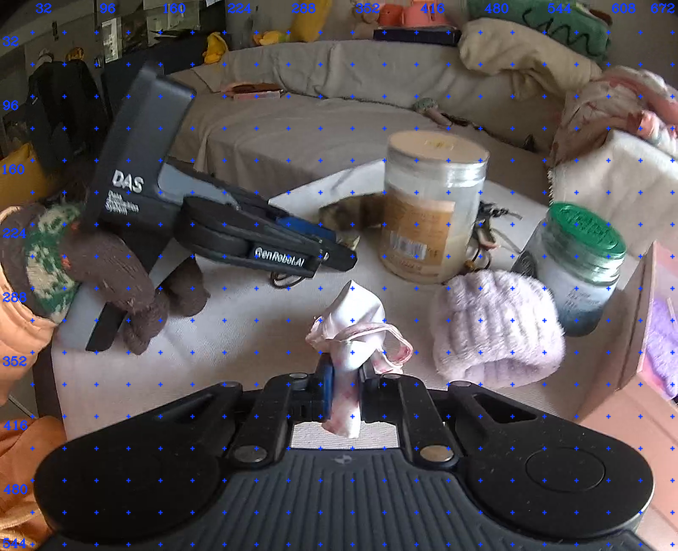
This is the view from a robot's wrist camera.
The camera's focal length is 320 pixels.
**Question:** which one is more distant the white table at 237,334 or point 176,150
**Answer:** Farther: point 176,150

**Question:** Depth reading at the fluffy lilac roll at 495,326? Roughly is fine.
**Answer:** I'd estimate 14 cm.

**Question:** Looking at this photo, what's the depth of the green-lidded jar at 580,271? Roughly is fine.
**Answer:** The green-lidded jar at 580,271 sits about 16 cm away.

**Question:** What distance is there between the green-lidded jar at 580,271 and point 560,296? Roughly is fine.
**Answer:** They're about 2 cm apart.

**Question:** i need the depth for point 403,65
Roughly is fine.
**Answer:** It's about 91 cm away.

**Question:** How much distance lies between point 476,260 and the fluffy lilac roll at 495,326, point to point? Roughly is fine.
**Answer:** It comes to 13 cm.

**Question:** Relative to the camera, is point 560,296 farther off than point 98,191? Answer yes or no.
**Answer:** Yes.

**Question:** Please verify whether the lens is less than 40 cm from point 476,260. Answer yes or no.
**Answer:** Yes.

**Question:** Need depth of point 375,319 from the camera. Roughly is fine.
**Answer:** About 14 cm.

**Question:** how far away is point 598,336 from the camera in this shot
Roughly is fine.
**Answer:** 19 cm from the camera.

